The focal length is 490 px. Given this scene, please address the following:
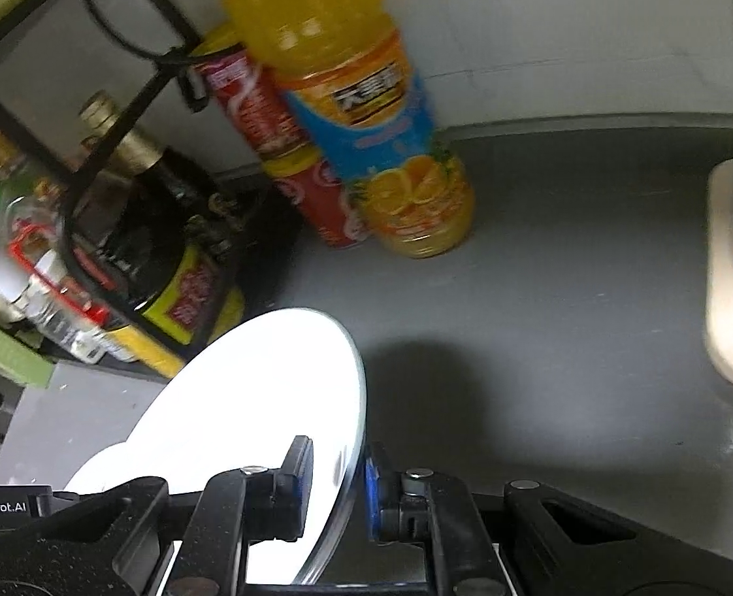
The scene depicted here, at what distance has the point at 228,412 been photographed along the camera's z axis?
0.187 metres

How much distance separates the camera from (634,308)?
0.268 meters

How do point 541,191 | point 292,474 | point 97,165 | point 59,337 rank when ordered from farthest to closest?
point 59,337, point 541,191, point 97,165, point 292,474

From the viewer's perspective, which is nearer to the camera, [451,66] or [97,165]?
[97,165]

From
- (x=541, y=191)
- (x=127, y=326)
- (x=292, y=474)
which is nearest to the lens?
(x=292, y=474)

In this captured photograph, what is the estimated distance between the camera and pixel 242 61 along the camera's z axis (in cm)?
27.7

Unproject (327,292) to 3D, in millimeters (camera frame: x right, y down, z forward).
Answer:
(-31, -5, 383)

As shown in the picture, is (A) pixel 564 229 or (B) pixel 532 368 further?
(A) pixel 564 229

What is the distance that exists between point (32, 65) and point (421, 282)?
0.427 metres

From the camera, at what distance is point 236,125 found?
1.047 feet

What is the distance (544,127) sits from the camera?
12.56 inches

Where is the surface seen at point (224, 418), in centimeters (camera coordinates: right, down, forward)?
(-5.7, 4.9, 18.7)

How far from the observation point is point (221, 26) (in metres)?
0.288

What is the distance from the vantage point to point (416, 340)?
0.325 meters

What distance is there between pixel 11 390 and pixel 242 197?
1248 mm

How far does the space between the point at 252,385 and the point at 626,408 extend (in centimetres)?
20.1

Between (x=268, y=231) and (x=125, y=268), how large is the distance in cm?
15.0

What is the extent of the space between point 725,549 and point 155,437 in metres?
0.288

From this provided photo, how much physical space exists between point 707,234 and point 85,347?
562mm

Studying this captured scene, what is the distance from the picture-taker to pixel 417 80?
266 millimetres

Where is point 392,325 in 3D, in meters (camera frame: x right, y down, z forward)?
(0.019, 0.019, 0.339)

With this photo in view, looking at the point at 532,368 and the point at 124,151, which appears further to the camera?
the point at 124,151

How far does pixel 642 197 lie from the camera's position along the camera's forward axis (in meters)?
0.304
